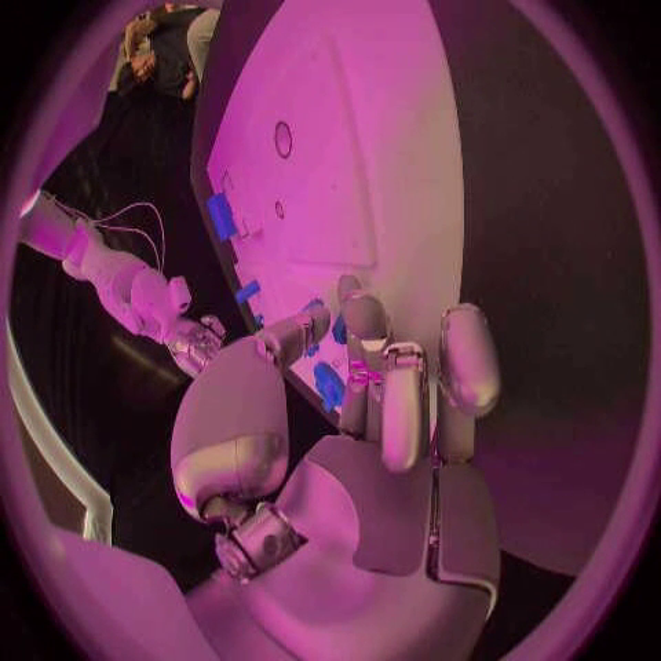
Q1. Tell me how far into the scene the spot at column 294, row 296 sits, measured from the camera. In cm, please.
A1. About 20.6 cm.

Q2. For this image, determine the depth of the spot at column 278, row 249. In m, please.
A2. I'd estimate 0.182 m.

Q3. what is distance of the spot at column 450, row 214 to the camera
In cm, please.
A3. Estimated at 6.7 cm.

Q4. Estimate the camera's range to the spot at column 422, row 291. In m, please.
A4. 0.096 m or so.

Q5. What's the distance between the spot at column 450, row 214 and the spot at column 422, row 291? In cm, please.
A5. They're about 3.7 cm apart.

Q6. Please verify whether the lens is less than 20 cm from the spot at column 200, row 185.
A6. No

